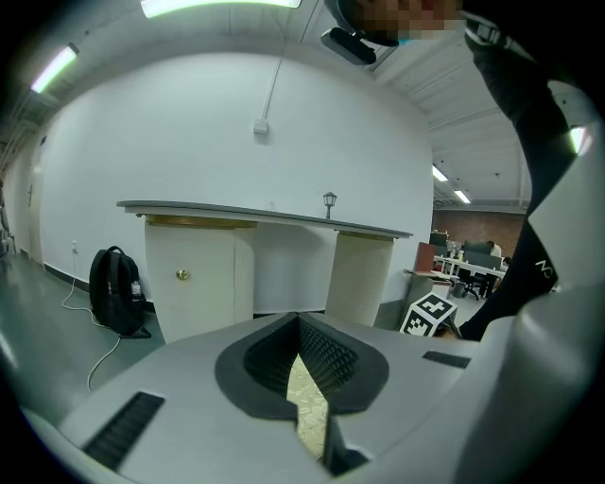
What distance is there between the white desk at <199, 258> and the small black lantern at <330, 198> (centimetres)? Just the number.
70.2
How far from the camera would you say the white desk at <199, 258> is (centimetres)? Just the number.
30.7
